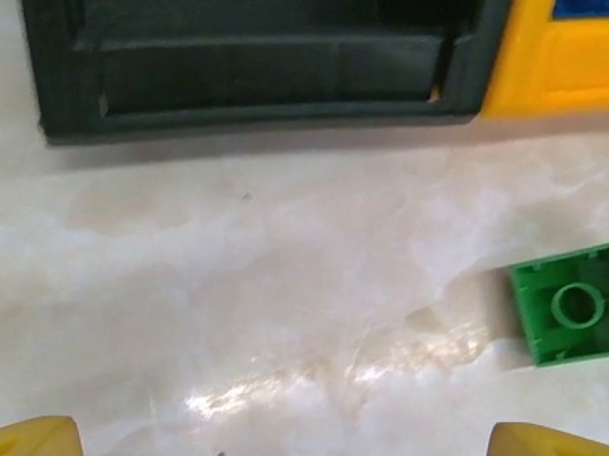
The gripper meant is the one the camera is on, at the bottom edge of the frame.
**Report the empty black bin at pixel x=260, y=105's offset above or below the gripper's aim line in the tool frame. (in cm)**
up: 2.6

**Relative to the gripper, how far over to the left or right is the empty black bin at pixel x=260, y=105? (in cm)**
left: 0.7

